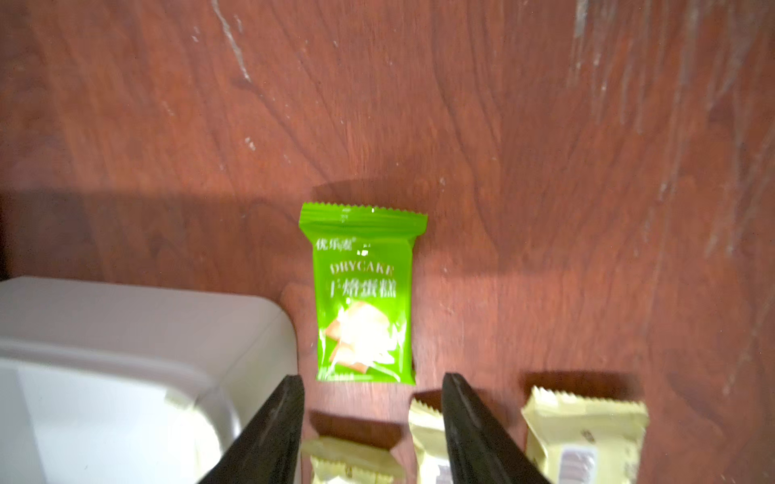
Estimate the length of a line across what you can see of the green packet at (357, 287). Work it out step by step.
Real size ≈ 7.6 cm
Edges: (350, 381), (364, 206)
Apparent size = √((364 − 350)² + (381 − 206)²) = 176 px
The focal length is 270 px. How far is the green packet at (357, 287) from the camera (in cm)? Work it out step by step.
Depth = focal length × real size / apparent size = 270 × 7.6 / 176 = 11.7 cm
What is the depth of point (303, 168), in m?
0.125
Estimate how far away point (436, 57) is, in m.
0.111
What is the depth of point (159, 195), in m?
0.135
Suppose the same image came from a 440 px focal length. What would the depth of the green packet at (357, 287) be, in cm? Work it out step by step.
Depth = focal length × real size / apparent size = 440 × 7.6 / 176 = 19.0 cm
